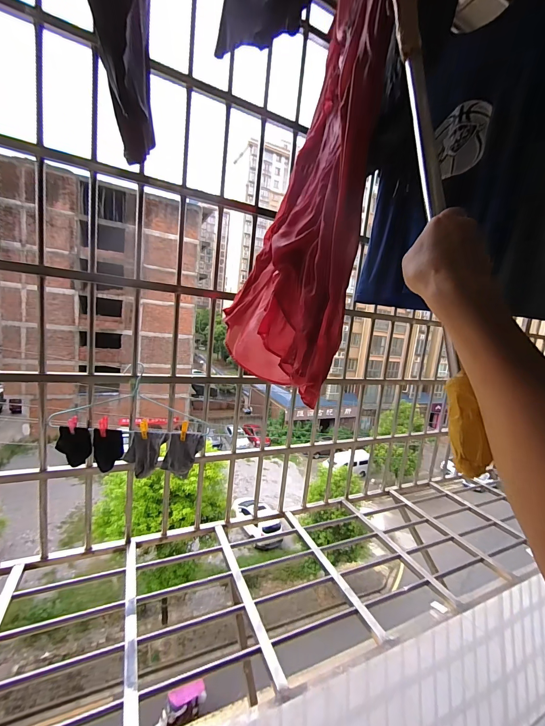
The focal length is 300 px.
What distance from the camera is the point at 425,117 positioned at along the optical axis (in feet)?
1.136

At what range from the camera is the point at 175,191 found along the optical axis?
853mm

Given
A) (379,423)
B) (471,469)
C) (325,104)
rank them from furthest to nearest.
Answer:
(379,423) → (325,104) → (471,469)

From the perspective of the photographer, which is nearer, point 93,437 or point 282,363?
point 282,363

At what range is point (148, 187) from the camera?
2.741 feet

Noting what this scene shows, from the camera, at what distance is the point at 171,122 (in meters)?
0.814

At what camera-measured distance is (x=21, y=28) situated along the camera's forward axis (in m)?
0.675

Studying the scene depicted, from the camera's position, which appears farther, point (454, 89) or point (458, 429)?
point (454, 89)

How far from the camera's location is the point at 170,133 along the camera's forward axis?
82.0 cm

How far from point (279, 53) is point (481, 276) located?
1.057 meters

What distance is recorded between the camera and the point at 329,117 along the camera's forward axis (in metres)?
0.706

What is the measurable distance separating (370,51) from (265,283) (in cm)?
43.8

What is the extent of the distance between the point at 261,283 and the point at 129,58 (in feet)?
1.388

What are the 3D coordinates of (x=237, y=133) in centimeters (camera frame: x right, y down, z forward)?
(-10.2, -65.7, 88.2)

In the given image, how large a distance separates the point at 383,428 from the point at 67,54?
1.510m

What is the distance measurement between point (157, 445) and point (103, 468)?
158mm

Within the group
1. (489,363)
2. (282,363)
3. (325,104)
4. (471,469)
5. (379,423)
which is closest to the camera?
(489,363)

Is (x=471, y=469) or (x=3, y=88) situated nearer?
(x=471, y=469)

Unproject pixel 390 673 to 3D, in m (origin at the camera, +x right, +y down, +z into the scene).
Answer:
(0.222, 0.587, 0.557)

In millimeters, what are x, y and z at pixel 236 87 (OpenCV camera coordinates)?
(-102, -767, 862)

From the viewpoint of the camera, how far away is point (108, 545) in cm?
93.8

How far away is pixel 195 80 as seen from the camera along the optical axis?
82.1 centimetres

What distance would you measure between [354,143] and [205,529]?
112.3 cm
